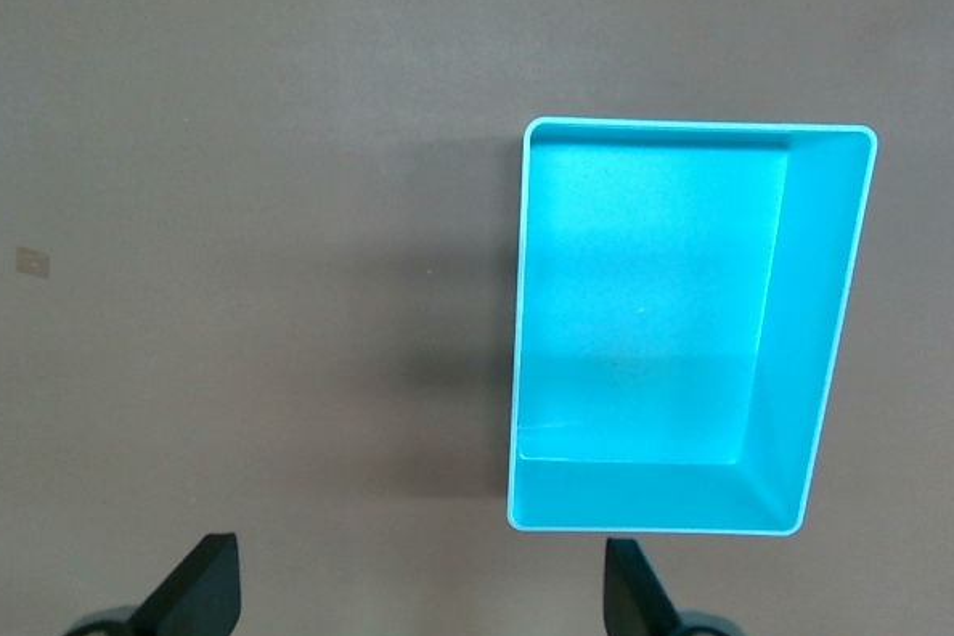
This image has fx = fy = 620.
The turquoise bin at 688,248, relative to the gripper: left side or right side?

Right

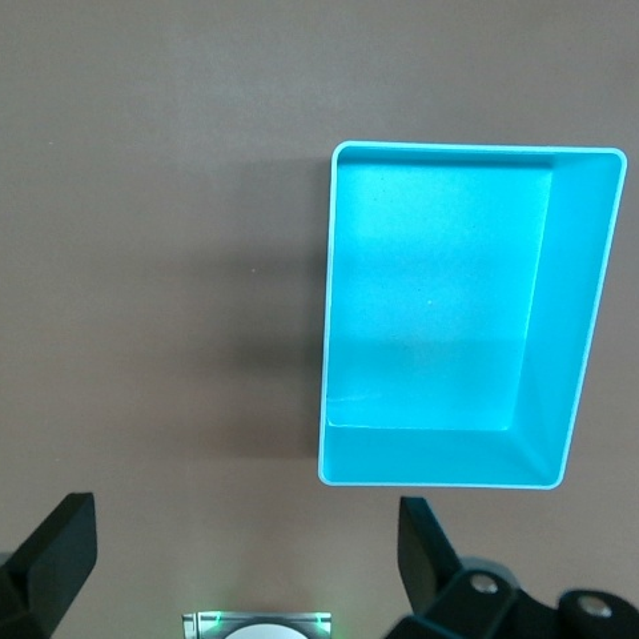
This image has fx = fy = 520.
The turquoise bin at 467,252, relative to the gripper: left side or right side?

Right

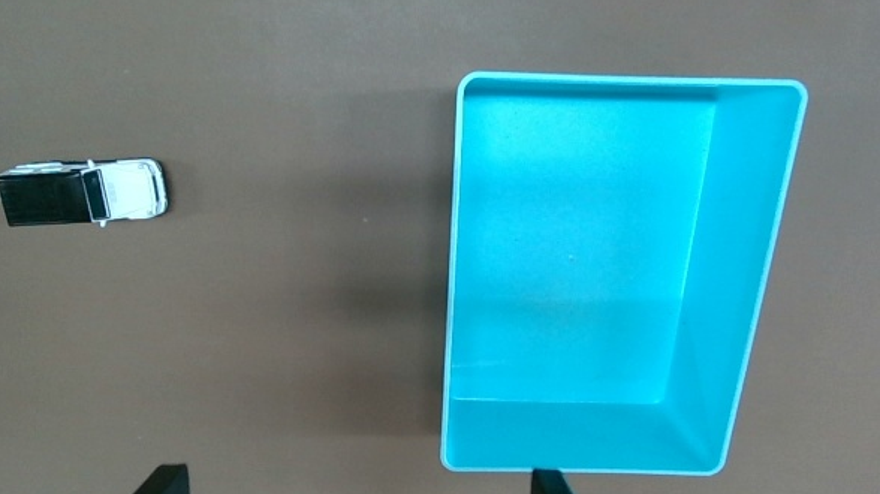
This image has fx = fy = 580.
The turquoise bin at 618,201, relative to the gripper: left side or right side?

Right

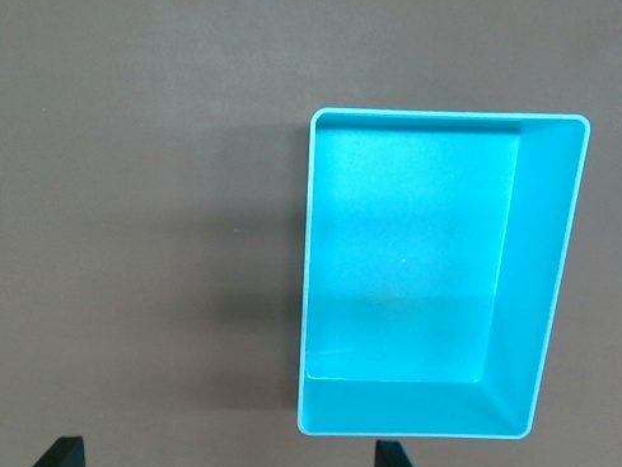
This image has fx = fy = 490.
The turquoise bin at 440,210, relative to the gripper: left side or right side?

Right

